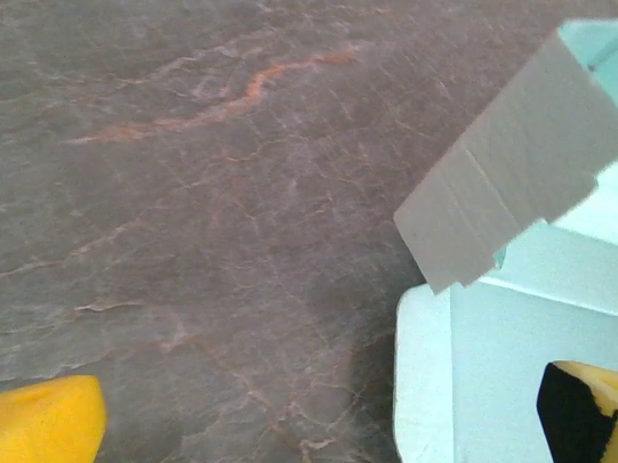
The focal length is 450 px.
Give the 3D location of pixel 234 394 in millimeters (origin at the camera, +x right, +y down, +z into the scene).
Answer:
(-29, 64, 178)

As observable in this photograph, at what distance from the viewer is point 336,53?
278 mm

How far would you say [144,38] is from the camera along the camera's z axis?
241 millimetres

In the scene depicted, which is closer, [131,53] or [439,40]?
[131,53]

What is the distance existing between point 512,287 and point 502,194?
113 mm

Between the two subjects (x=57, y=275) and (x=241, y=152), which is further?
(x=241, y=152)

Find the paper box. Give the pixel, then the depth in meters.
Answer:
(503,346), 0.215 meters

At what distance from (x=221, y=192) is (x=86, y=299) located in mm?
74

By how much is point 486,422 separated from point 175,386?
0.133m

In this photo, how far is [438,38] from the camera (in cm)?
31.3

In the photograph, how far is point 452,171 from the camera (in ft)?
0.492

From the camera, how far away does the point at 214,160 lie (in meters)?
0.220

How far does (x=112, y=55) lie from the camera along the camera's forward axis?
0.756 feet

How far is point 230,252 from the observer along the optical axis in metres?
0.202

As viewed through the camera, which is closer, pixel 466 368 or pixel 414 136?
pixel 466 368

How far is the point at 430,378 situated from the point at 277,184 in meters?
0.114

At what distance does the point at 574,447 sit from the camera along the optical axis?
83 millimetres

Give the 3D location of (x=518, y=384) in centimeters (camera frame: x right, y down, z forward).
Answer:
(9.8, 7.2, 20.9)
